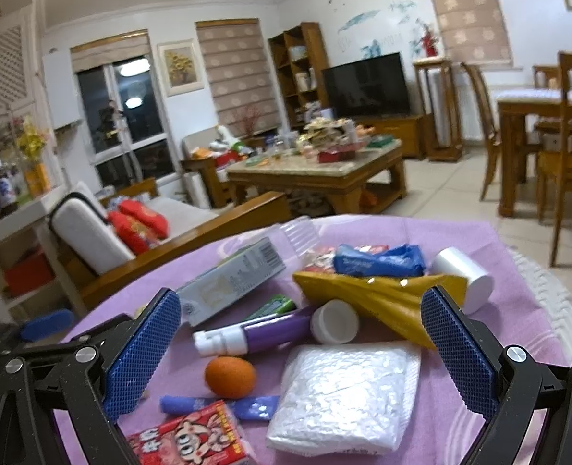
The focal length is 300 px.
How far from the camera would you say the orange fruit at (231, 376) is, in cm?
20
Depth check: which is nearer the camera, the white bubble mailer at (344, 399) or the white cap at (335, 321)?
white bubble mailer
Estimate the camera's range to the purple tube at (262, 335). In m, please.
0.24
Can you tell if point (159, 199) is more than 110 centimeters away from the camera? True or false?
True.
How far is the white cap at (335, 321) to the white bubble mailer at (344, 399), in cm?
9
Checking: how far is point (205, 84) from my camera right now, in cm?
349
